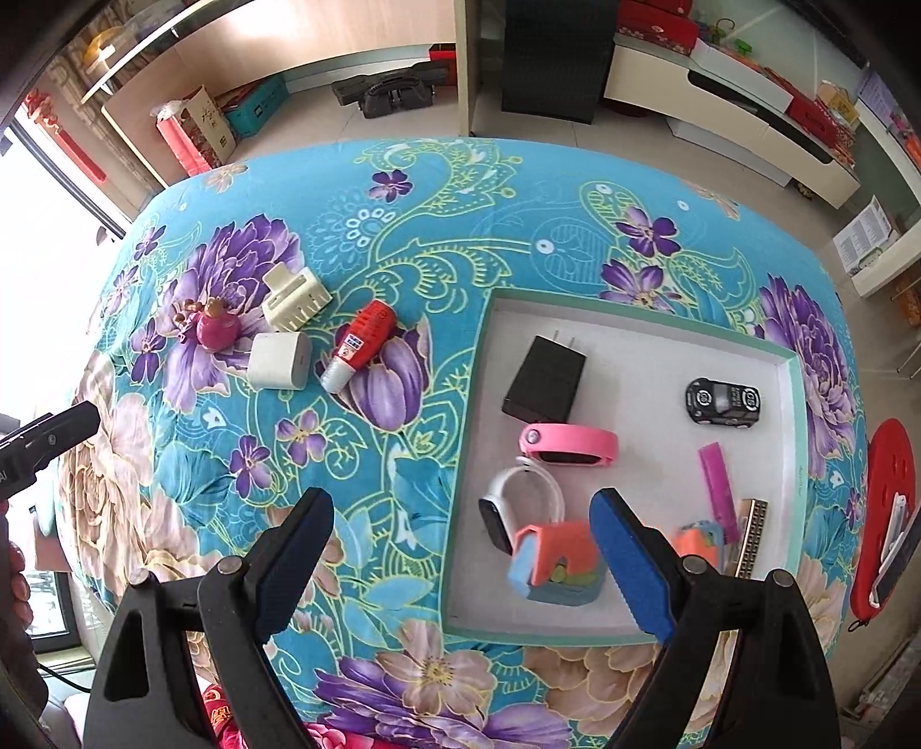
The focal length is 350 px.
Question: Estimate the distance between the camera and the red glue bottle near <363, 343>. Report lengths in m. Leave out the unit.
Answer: 0.242

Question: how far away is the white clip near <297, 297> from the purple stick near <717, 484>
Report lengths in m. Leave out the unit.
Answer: 0.344

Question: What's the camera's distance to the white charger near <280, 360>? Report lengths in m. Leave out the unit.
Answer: 0.232

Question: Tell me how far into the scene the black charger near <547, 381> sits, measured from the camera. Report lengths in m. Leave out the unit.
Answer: 0.214

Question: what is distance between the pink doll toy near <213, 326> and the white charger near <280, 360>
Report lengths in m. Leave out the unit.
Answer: 0.080

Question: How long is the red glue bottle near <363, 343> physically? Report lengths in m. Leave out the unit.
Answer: 0.074

